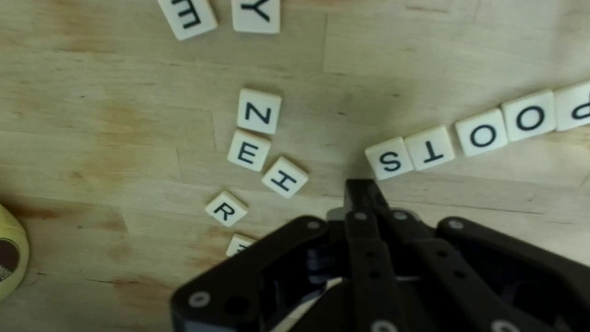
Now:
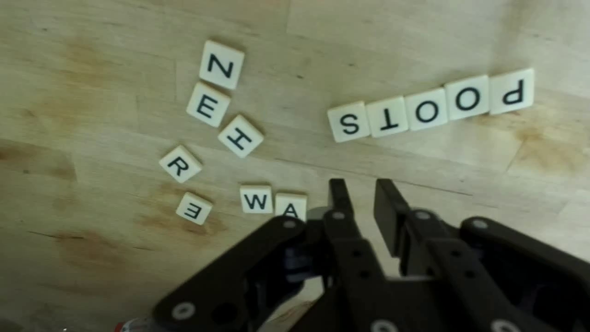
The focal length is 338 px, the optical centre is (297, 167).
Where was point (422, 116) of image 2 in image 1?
[478, 141]
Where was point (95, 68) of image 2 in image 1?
[134, 127]
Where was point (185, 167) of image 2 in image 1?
[231, 211]
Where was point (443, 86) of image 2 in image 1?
[500, 108]
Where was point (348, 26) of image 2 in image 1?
[390, 56]
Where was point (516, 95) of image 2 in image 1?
[587, 108]
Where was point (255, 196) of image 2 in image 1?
hidden
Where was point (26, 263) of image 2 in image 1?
[89, 307]
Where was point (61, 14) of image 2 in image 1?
[96, 81]
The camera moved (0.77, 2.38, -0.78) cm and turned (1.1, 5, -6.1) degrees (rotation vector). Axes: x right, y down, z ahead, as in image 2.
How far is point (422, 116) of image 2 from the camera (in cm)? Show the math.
Same point in image 1: (478, 141)
Lens distortion: small
Corrected for the turn = (478, 141) rotated by (-1.1, -5, 6.1) degrees = (443, 165)
Shift in y = 165 - 116 = 49 px
Pixels from centre = 165 - 167 = -2 px
Depth = (focal length * move down - pixels from centre * move ahead) / shift = (338 * 2.38 - (-2) * (-0.78)) / 49 = (804.44 - 1.56) / 49 = 802.88 / 49 = 16.4 cm
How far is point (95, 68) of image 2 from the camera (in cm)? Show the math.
Same point in image 1: (134, 127)
Lens distortion: small
Corrected for the turn = (134, 127) rotated by (-1.1, -5, 6.1) degrees = (102, 112)
Shift in y = 112 - 68 = 44 px
Pixels from centre = 112 - 167 = -55 px
Depth = (focal length * move down - pixels from centre * move ahead) / shift = (338 * 2.38 - (-55) * (-0.78)) / 44 = (804.44 - 42.9) / 44 = 761.54 / 44 = 17.3 cm
